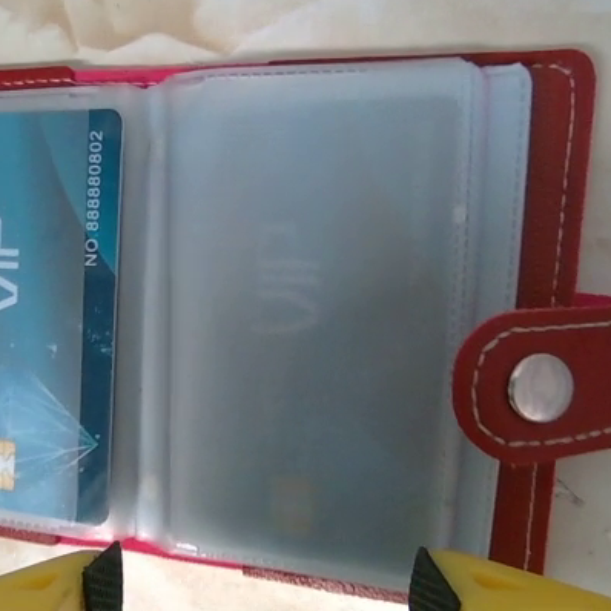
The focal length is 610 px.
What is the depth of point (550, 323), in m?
0.083
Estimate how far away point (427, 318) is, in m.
0.107
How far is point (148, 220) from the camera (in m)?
0.120
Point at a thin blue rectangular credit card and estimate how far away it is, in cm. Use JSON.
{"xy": [13, 192], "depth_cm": 12.7}
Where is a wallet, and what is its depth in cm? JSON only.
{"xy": [252, 318], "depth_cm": 11.5}
